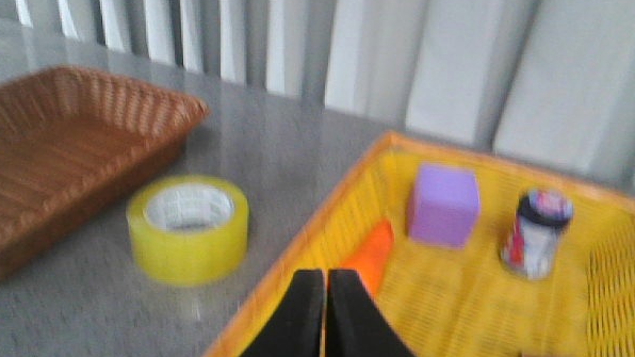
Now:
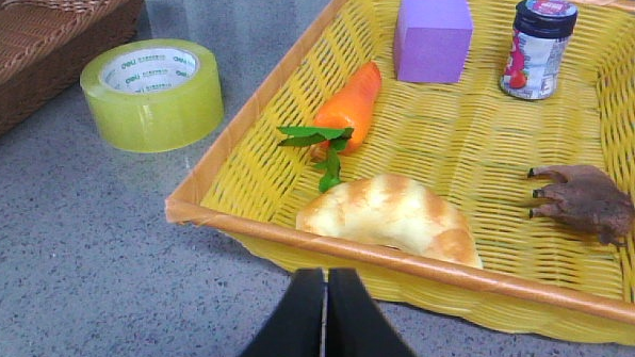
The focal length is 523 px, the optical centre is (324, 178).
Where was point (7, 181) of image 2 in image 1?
[46, 298]
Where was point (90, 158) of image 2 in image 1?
[122, 282]
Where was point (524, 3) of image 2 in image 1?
[527, 196]
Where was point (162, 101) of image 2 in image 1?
[196, 243]
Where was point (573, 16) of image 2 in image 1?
[569, 217]
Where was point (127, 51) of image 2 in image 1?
[171, 185]
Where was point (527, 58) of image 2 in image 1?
[526, 239]
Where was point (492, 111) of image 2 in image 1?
[491, 283]
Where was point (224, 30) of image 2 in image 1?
[256, 162]
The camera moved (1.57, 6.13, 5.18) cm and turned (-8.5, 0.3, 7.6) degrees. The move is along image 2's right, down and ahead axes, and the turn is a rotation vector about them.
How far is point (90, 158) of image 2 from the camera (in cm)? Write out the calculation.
Match in image 1: (122, 282)
Lens distortion: small
Corrected for the turn = (122, 282) rotated by (8.5, -0.3, -7.6) degrees = (133, 229)
Parallax in y = 229 - 158 = 71 px
Pixels from centre = 229 - 178 = 51 px
Depth = (focal length · move down - pixels from centre · move ahead) / parallax = (523 · 6.13 - 51 · 5.18) / 71 = (3205.99 - 264.18) / 71 = 2941.81 / 71 = 41.4 cm
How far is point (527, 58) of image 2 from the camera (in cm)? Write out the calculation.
Match in image 1: (526, 239)
Lens distortion: small
Corrected for the turn = (526, 239) rotated by (8.5, -0.3, -7.6) degrees = (523, 134)
Parallax in y = 134 - 58 = 76 px
Pixels from centre = 134 - 178 = -44 px
Depth = (focal length · move down - pixels from centre · move ahead) / parallax = (523 · 6.13 - (-44) · 5.18) / 76 = (3205.99 - (-227.92)) / 76 = 3433.91 / 76 = 45.2 cm
